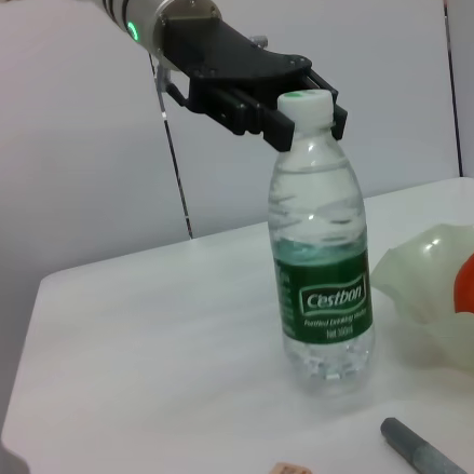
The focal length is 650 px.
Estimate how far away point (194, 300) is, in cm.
65.0
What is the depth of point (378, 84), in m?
0.903
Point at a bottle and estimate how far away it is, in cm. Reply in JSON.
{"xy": [317, 226], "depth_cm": 38.8}
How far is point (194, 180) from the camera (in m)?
0.878
